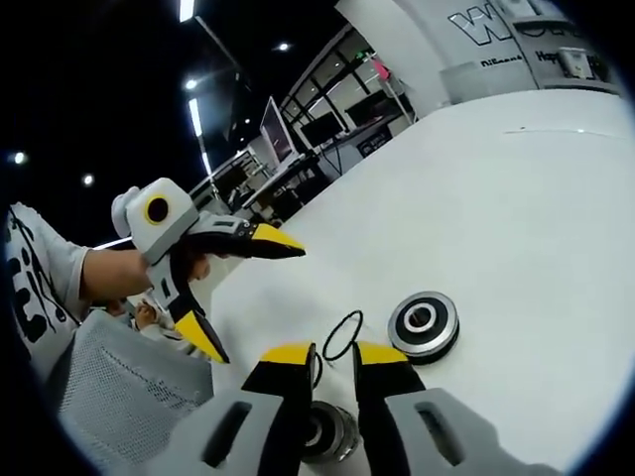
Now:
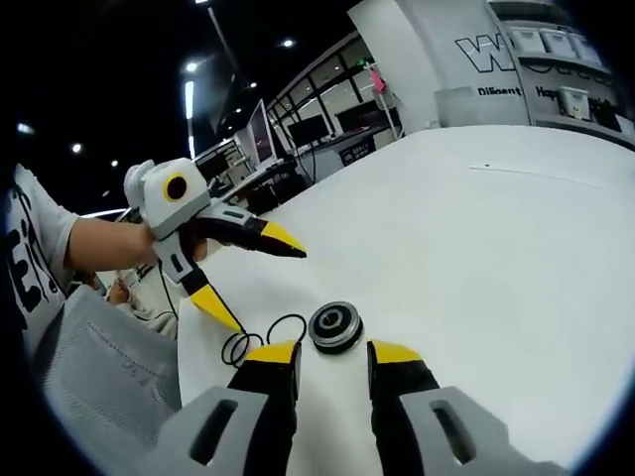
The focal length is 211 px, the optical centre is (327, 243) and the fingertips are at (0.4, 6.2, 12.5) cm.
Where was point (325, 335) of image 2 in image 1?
[415, 341]
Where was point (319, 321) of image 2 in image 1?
[404, 322]
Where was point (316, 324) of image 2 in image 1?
[398, 328]
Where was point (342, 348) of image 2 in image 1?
[440, 354]
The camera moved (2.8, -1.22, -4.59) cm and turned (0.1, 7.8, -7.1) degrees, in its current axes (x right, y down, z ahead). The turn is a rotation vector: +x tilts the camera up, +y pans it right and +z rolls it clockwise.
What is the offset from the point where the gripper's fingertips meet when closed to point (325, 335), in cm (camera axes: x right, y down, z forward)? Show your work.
Same point in image 1: (415, 341)
Lens distortion: too large to triangulate
Depth ≈ 14.6 cm
Right of the camera ≈ -0.1 cm
Down from the camera ≈ 6.8 cm
Offset = (right, down, depth) - fingertips = (-0.1, 6.8, 14.6) - (0.4, 6.2, 12.5) = (-0.5, 0.6, 2.1) cm
Between the fingers? no
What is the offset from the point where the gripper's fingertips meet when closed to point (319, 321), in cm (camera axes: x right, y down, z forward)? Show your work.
Same point in image 1: (404, 322)
Lens distortion: too large to triangulate
Depth ≈ 15.8 cm
Right of the camera ≈ -0.6 cm
Down from the camera ≈ 6.2 cm
Offset = (right, down, depth) - fingertips = (-0.6, 6.2, 15.8) - (0.4, 6.2, 12.5) = (-1.0, 0.0, 3.3) cm
Between the fingers? no
